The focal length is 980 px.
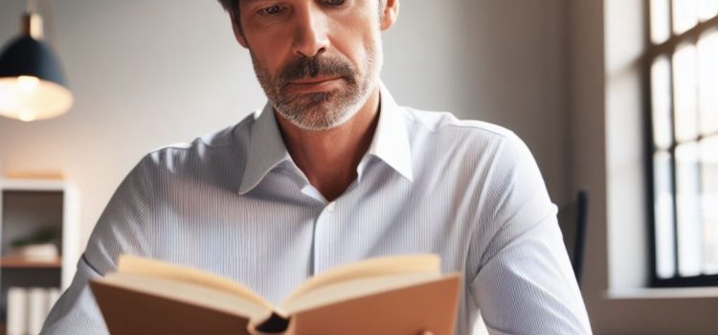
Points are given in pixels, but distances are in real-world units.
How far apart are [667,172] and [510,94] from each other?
128cm

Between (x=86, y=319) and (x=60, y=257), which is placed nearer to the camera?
(x=86, y=319)

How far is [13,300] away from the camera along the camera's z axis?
202 inches

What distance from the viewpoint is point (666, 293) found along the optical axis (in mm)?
4336

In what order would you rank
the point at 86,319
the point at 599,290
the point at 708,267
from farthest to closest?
1. the point at 599,290
2. the point at 708,267
3. the point at 86,319

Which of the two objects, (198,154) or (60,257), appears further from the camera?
(60,257)

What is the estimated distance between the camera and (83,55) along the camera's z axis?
568cm

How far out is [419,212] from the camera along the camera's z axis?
1.45 m

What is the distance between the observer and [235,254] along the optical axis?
1464mm

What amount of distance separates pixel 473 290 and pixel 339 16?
17.8 inches

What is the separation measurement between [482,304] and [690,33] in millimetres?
3504

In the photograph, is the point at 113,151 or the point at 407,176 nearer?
the point at 407,176

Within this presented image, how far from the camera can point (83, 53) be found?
5.68 meters

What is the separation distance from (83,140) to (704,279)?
3453 millimetres

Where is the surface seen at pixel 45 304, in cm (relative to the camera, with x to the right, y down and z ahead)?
(-166, 73, 517)

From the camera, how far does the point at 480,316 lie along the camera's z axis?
149 cm

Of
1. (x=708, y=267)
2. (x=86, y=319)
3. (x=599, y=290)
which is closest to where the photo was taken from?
(x=86, y=319)

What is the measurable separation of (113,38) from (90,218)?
3.48 ft

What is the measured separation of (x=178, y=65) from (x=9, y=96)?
4.22ft

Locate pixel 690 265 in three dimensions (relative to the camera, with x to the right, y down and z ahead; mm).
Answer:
(1546, 457, 4551)

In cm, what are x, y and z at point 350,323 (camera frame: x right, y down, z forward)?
(-1, 15, 95)

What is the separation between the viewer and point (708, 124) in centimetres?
424

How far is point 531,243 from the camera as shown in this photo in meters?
1.35
